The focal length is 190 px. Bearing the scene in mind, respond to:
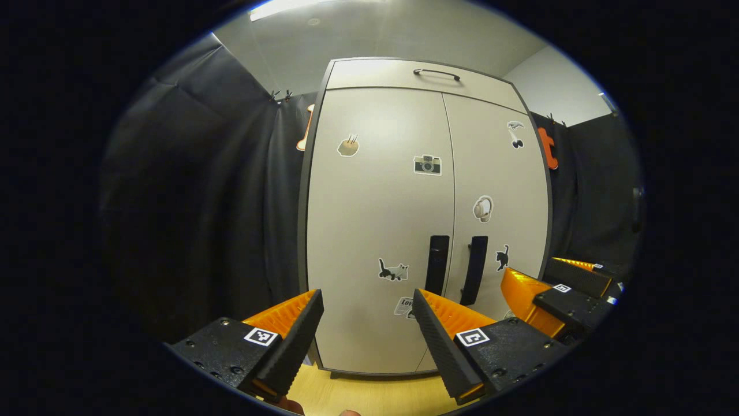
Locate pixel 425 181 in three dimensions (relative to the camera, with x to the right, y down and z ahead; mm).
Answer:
(96, -56, 298)

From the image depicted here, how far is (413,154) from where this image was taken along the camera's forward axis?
11.85 inches

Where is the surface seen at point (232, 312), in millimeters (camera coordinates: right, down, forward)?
(-544, 461, 470)

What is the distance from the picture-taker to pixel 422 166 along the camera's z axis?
29.9 cm

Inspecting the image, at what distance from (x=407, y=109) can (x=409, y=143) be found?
89mm

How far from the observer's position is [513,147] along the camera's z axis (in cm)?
28.6

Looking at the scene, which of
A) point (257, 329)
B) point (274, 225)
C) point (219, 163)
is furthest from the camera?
point (274, 225)

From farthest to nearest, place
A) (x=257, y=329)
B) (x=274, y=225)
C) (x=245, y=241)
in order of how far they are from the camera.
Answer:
1. (x=274, y=225)
2. (x=245, y=241)
3. (x=257, y=329)

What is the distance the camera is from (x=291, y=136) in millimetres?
809

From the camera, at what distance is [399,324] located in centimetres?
29.8

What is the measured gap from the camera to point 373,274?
0.983 ft

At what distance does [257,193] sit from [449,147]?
0.79 meters

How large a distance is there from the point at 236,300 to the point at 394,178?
2.555 feet

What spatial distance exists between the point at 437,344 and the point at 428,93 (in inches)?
17.46

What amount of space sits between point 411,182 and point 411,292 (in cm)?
22.1

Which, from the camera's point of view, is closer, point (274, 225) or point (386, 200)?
point (386, 200)

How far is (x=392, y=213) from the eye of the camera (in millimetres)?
300

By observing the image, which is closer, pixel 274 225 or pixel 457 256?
pixel 457 256

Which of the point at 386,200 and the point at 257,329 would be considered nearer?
the point at 257,329

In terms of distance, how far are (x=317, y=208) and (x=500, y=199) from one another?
1.115 feet

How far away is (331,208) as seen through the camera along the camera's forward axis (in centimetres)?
30.5

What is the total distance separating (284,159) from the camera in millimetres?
803

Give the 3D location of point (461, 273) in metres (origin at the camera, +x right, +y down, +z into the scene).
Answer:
(0.169, 0.129, 0.290)
